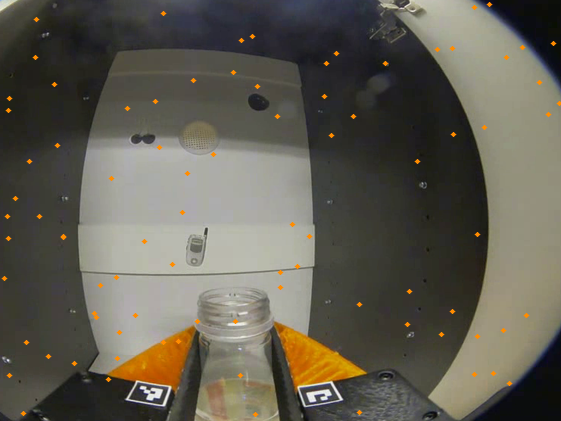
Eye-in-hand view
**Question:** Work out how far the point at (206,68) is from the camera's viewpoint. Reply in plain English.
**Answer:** I'd estimate 0.325 m.

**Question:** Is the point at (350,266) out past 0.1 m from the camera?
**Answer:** Yes

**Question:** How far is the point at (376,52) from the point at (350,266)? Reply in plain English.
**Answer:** Approximately 0.276 m.

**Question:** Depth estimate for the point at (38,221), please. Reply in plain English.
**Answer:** Roughly 0.141 m.

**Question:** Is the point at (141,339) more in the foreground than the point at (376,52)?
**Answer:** No

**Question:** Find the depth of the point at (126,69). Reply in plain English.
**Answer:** Its depth is about 0.271 m.

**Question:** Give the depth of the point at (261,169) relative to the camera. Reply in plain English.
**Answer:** 0.333 m or so.

